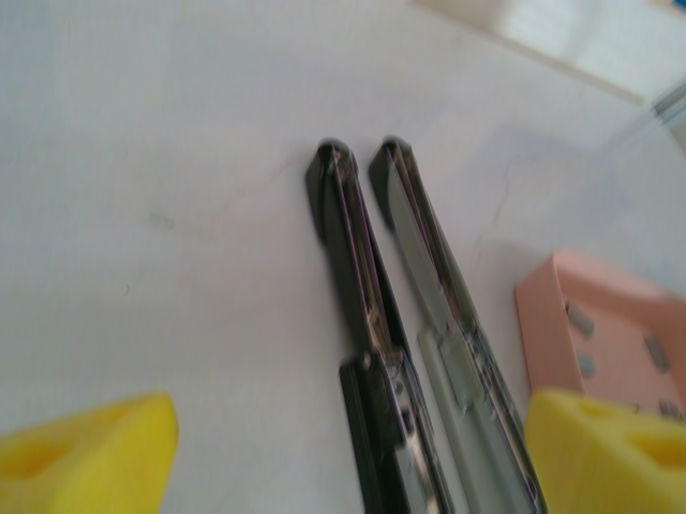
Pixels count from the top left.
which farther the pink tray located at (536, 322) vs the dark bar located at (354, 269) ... pink tray
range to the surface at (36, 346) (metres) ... 0.171
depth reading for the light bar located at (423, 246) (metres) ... 0.262
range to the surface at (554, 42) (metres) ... 0.600
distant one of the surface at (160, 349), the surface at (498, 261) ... surface at (498, 261)
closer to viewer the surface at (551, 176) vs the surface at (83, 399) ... surface at (83, 399)
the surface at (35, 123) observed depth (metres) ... 0.218
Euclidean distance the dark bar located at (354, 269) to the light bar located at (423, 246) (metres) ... 0.056
